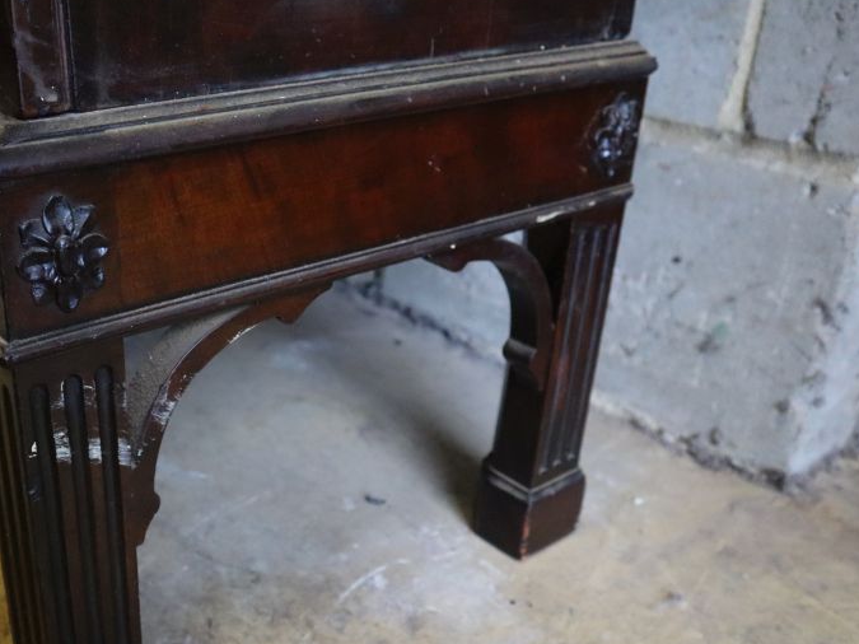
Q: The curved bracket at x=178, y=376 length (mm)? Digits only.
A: 188
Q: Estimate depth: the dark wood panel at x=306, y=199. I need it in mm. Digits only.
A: 848
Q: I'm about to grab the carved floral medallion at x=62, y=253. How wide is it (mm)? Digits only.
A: 60
